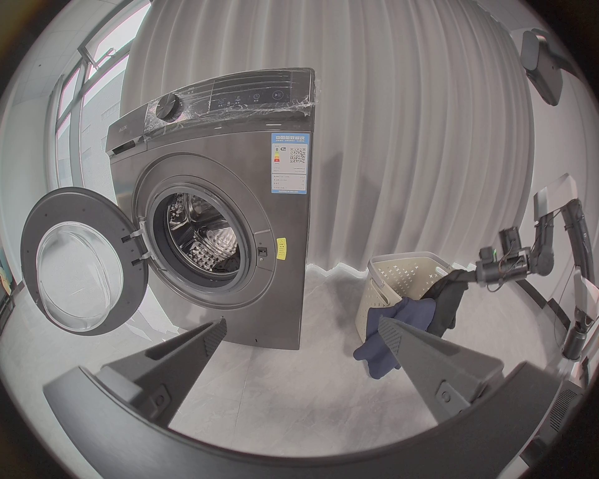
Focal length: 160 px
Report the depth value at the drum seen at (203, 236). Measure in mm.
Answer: 711 millimeters.
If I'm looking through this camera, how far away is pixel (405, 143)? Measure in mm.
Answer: 703 millimeters.
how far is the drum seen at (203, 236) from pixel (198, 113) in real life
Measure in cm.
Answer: 60.2 centimeters.
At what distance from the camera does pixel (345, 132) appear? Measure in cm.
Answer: 66.5 centimeters.
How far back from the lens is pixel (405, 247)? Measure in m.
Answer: 0.954 meters.
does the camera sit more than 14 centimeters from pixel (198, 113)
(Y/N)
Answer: Y.
